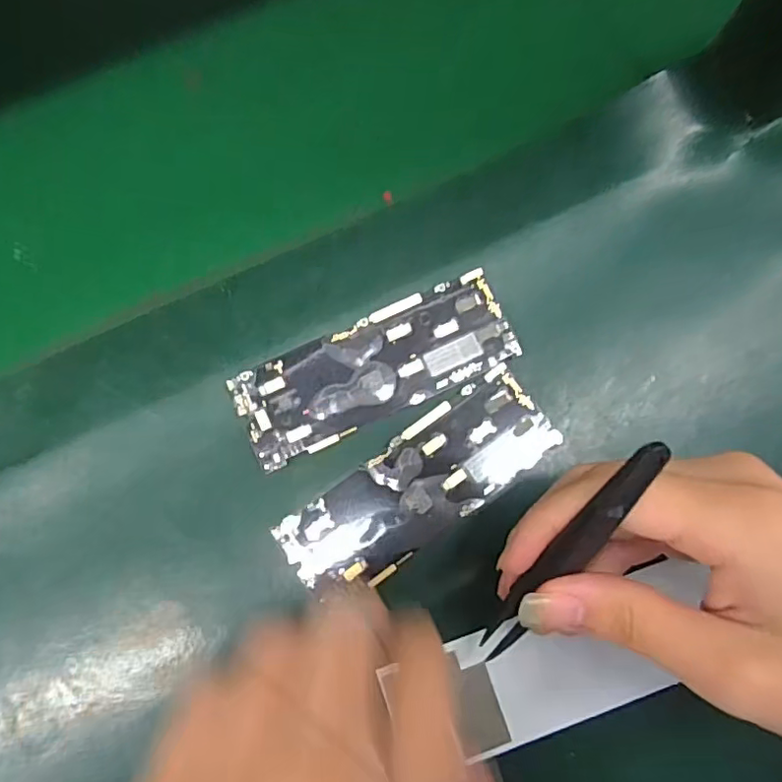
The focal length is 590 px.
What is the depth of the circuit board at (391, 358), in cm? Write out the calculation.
Edge pixels: (248, 426), (502, 310)
True span: about 12.3 cm
Apparent span = sqrt((502 - 248)^2 + (426 - 310)^2) = 279 px
Depth = focal length * true span / apparent span = 590 * 12.3 / 279 = 26.0 cm
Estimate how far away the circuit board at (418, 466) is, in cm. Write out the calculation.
Edge pixels: (298, 576), (534, 402)
True span: about 12.6 cm
Apparent span = sqrt((534 - 298)^2 + (576 - 402)^2) = 293 px
Depth = focal length * true span / apparent span = 590 * 12.6 / 293 = 25.4 cm
